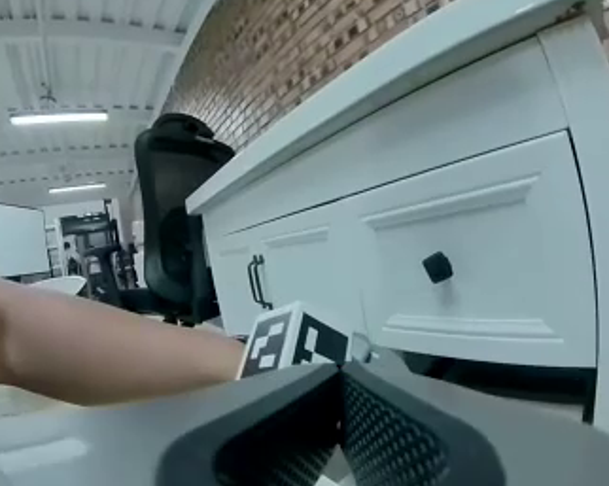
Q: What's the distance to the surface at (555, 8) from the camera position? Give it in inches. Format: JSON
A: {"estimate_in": 5.2}
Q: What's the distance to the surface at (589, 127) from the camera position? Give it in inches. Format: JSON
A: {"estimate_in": 6.0}
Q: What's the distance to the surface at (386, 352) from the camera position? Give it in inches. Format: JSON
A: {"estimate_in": 15.8}
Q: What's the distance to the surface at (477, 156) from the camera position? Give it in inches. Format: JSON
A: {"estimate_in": 9.5}
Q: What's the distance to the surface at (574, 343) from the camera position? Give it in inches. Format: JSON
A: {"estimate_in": 7.4}
